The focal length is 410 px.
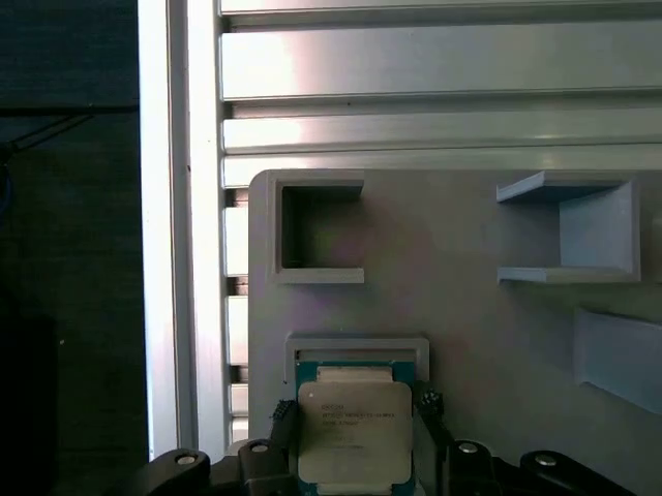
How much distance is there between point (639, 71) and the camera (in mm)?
185

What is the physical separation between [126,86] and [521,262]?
3.694ft

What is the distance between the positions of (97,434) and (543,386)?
114.8 cm

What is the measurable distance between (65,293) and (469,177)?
1.125 m

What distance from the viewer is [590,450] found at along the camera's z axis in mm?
179

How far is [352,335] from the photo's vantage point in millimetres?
175

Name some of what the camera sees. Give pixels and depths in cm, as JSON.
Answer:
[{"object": "grey holder block", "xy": [465, 342], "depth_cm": 18.0}, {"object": "cpu", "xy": [355, 434], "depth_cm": 15.4}]

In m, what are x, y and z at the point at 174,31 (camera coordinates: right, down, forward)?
(-0.072, -0.104, 0.189)

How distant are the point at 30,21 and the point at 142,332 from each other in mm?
850

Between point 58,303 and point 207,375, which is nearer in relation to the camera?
point 207,375

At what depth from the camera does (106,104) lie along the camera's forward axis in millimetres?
1032

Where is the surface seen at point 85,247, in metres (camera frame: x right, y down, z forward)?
(-0.618, -0.016, 1.028)

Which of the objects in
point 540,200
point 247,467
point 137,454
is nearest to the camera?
point 247,467

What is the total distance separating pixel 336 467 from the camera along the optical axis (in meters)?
0.154

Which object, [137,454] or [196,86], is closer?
[196,86]

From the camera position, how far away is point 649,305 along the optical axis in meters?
0.179

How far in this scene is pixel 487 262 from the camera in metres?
0.179

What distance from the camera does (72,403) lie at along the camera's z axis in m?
1.020
